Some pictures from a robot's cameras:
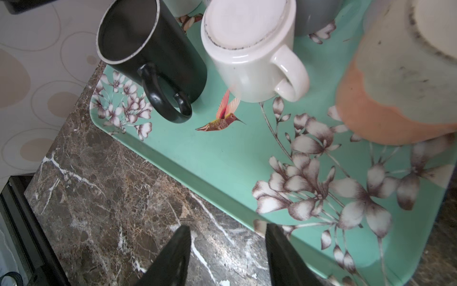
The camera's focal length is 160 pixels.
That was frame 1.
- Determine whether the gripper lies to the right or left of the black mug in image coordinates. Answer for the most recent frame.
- Right
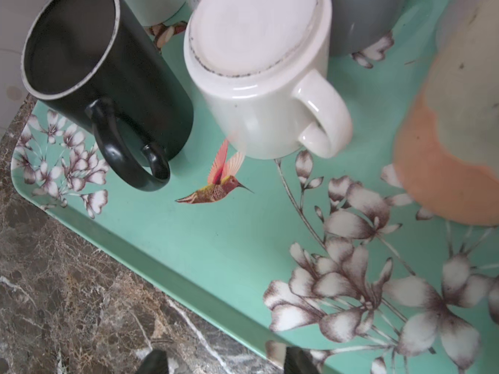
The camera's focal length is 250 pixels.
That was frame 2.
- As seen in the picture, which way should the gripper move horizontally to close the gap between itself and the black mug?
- Left
